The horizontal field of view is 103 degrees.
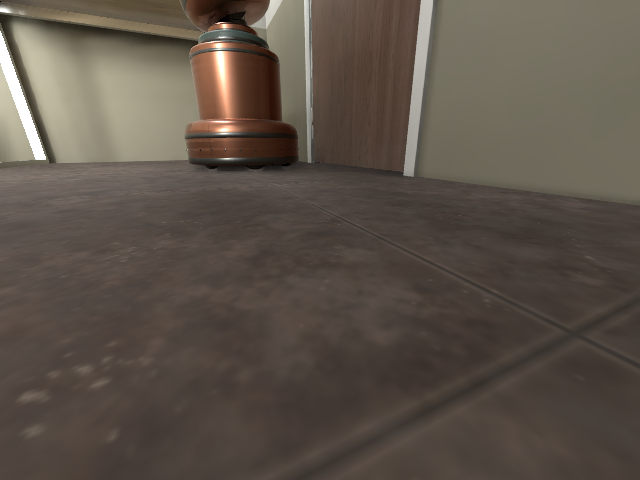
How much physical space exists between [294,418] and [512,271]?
0.619ft

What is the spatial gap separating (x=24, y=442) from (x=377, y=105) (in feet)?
3.447

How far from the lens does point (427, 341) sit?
0.407ft

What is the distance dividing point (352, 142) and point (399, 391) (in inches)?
44.28

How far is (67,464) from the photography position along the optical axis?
77 mm

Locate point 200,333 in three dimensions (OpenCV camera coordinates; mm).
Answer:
(-61, 48, 131)

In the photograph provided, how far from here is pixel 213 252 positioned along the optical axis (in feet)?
0.760

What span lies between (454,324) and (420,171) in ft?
2.413

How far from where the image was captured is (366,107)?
0.985 metres

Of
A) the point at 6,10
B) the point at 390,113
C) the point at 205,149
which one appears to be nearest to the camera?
the point at 390,113

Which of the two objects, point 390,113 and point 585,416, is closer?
point 585,416

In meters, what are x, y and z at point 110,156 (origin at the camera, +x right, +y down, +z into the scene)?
(-1.503, -0.599, 1.839)

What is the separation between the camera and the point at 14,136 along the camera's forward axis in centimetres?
161.9

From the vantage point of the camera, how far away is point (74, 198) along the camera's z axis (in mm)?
491

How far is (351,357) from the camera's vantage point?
0.115 meters

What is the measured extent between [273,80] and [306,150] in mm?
526

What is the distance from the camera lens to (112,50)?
5.505 ft

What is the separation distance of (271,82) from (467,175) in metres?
0.886

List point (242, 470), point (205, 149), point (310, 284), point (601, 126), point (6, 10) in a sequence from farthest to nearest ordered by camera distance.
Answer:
point (6, 10) > point (205, 149) > point (601, 126) > point (310, 284) > point (242, 470)

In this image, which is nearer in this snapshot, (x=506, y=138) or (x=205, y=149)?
(x=506, y=138)

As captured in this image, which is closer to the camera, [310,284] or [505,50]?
[310,284]

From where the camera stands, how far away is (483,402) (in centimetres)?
9.4

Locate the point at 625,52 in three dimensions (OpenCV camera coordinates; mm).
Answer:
(461, -283, 387)
